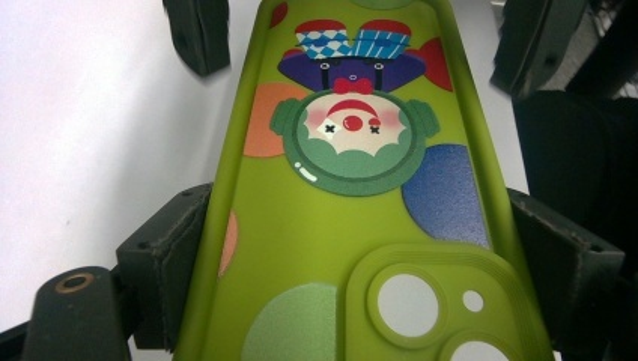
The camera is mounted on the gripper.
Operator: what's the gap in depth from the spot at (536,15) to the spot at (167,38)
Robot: About 14.9 centimetres.
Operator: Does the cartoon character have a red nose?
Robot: Yes, it does.
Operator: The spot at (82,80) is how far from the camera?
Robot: About 21.2 centimetres.
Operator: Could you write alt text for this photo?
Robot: A green phone case decorated with an upside-down cartoon clown and colorful dots, seen between black gripper parts above a white surface.
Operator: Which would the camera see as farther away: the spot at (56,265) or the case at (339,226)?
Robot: The spot at (56,265).
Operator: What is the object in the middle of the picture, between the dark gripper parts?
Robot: It's a green phone case with a cartoon clown on it.
